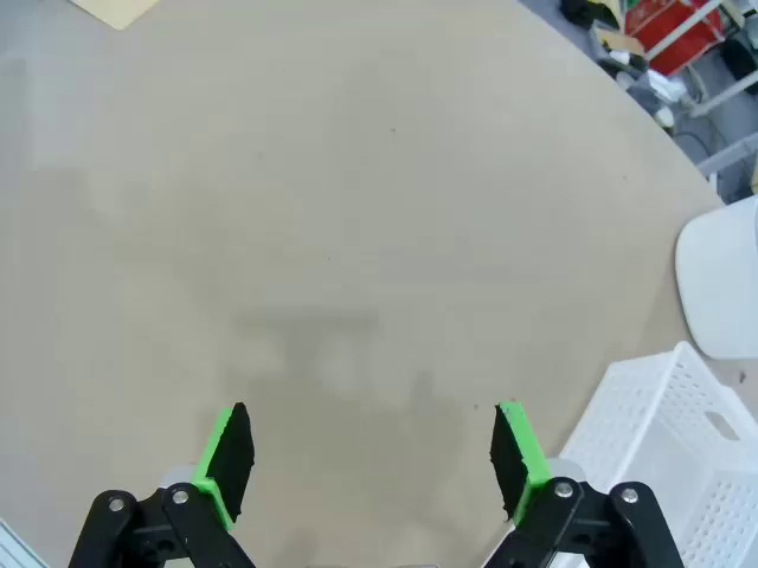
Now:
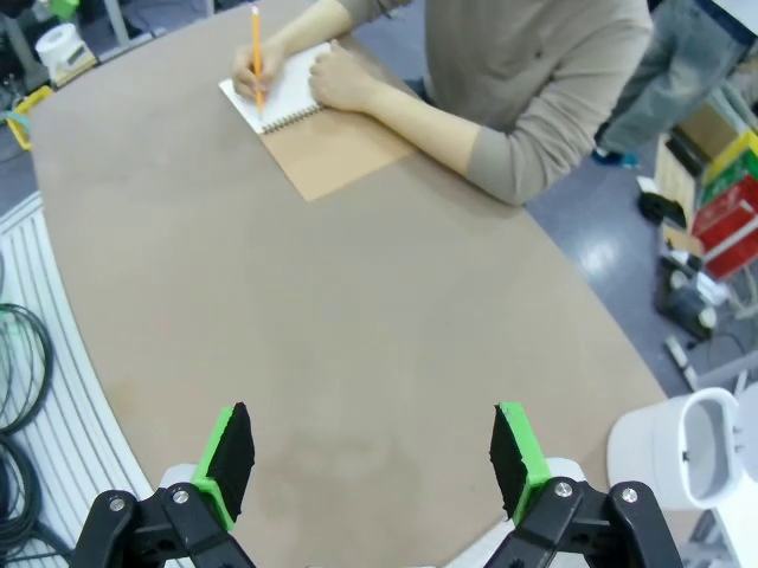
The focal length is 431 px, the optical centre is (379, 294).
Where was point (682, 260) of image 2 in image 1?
[624, 61]
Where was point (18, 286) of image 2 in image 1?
out of view
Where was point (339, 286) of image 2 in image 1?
[190, 129]
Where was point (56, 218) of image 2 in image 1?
out of view
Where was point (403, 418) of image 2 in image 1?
[365, 320]
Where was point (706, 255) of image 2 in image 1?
[648, 53]
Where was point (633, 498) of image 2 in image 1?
on the gripper
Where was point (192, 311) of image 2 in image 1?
out of view
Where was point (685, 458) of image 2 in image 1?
out of view
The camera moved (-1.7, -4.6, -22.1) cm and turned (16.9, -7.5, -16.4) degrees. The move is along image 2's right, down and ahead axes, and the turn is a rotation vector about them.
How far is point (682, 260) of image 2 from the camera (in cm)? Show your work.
Match in image 1: (624, 61)
Lens distortion: too large to triangulate
Estimated depth ≈ 164.3 cm
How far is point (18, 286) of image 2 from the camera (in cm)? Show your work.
Match in image 1: out of view, so can't triangulate
Estimated depth ≈ 57.8 cm
